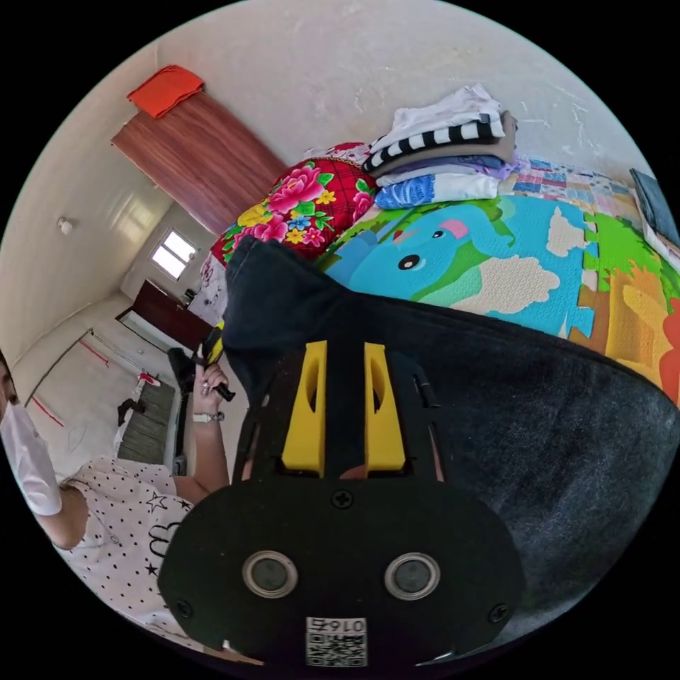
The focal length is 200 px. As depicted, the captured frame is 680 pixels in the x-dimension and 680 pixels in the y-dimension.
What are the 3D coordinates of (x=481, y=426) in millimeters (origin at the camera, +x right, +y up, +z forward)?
(136, -79, 157)

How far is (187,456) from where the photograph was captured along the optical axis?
240.9 centimetres

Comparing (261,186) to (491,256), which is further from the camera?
(261,186)

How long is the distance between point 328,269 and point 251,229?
1.561 ft

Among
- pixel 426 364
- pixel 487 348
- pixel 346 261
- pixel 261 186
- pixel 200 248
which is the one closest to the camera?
pixel 487 348

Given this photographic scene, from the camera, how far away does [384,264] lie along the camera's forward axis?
17.11 inches

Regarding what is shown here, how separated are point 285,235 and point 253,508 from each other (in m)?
0.793

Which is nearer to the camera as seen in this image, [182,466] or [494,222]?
[494,222]

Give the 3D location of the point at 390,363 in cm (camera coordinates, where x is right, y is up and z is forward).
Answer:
(2.5, -0.9, 9.9)

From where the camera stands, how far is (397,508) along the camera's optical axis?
4.1 cm

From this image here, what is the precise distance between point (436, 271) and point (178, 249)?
538.8cm

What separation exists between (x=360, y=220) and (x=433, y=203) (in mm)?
306

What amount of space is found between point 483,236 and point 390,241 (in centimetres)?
24.1

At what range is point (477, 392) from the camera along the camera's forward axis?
6.94 inches

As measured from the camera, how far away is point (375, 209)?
2.224 ft

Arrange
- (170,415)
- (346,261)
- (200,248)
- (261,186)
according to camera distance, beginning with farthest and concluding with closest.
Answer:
(200,248) > (170,415) > (261,186) > (346,261)

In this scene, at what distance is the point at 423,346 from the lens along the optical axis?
0.252 meters

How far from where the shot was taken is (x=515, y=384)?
0.152 metres

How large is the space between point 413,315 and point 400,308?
0.030 meters

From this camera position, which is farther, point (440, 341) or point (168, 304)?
point (168, 304)

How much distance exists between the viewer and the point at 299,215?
674mm

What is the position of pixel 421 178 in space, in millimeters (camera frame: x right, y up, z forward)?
(224, 474, 420)

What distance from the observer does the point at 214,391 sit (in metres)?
0.386
